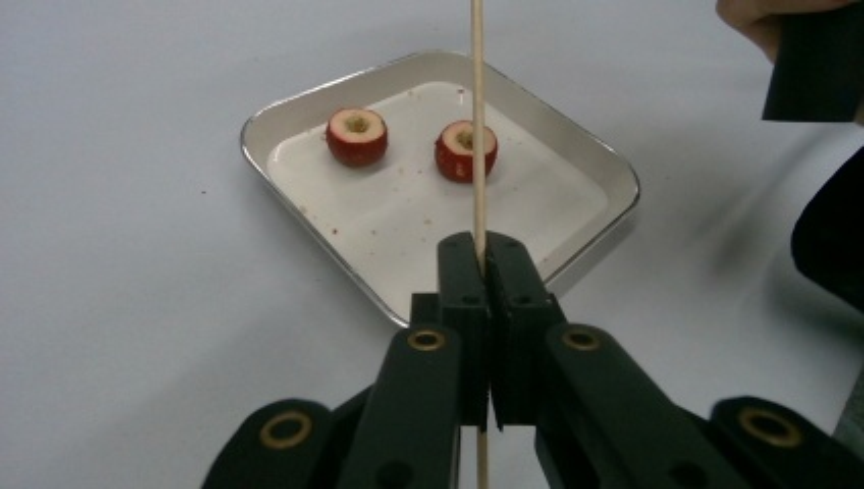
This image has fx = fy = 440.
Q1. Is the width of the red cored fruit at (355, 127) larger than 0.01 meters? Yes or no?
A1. Yes.

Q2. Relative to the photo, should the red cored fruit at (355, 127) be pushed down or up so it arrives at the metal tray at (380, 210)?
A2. Down.

